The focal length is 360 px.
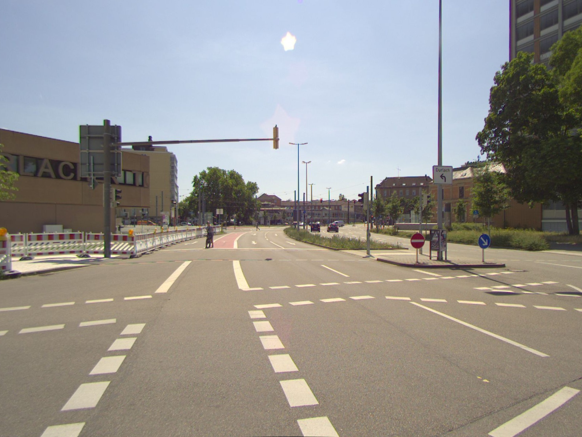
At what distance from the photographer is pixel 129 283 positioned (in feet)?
28.3

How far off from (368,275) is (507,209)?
46457mm

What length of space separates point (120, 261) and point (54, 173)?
18.4 meters

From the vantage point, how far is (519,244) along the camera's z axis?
25609mm

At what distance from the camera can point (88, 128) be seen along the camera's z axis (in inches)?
672

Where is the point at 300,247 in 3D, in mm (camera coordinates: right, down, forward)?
(570, 1661, 21668)

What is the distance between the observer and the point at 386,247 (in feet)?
70.6

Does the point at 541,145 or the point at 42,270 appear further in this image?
the point at 541,145

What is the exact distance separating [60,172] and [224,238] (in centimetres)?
1318

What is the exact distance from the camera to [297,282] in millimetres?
8911

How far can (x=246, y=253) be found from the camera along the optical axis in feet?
54.6

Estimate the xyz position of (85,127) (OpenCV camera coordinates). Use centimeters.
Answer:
(-971, -414, 1704)

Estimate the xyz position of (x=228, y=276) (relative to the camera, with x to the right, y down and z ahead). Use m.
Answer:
(-1.66, 1.49, 9.62)

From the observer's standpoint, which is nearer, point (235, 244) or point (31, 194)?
point (235, 244)

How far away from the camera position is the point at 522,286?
917 centimetres

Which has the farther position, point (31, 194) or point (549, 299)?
point (31, 194)

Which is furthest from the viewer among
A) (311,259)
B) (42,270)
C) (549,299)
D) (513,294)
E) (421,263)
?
(311,259)

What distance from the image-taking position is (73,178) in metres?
28.2

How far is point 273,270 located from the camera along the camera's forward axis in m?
10.8

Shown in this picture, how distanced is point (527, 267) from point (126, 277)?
1320cm

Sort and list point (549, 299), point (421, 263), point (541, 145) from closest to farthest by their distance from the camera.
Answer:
point (549, 299), point (421, 263), point (541, 145)

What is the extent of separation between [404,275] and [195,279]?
19.5 ft

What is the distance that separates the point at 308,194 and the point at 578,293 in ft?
211
